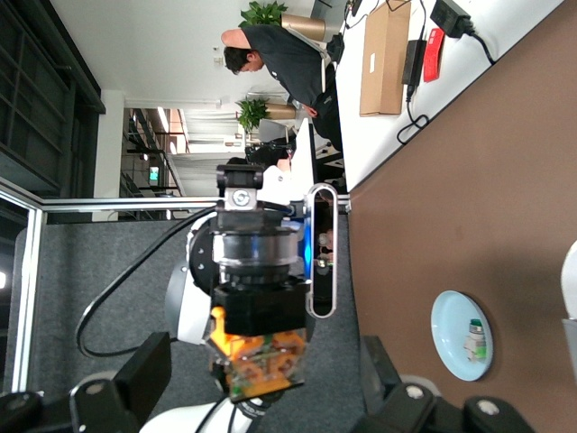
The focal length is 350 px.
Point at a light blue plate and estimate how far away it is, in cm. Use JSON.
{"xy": [449, 347], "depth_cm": 76.6}
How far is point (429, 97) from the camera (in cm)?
84.8
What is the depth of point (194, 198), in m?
1.285
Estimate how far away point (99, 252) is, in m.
1.304
